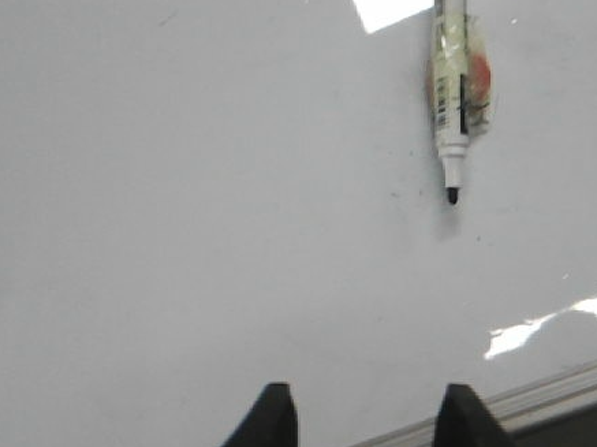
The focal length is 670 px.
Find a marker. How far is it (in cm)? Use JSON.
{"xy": [448, 28], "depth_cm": 30.6}
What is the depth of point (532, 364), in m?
0.304
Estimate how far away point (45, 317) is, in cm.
33.5
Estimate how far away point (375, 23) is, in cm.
33.4
